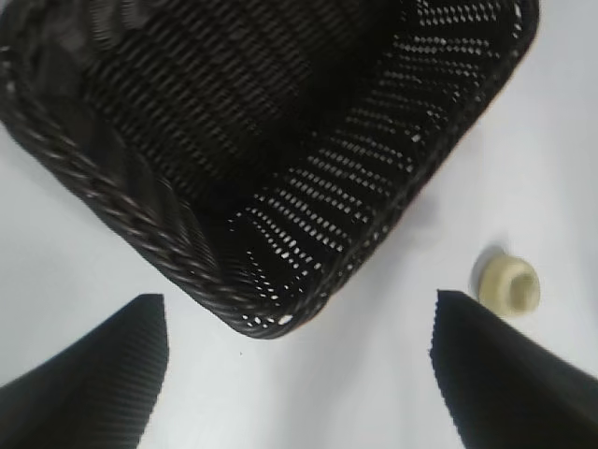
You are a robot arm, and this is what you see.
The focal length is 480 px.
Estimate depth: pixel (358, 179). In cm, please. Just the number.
33.0
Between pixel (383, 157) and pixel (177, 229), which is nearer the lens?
pixel (177, 229)
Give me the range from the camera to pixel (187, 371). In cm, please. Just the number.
36.7
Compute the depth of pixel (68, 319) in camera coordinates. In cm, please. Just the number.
30.4
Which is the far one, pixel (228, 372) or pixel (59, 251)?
pixel (228, 372)
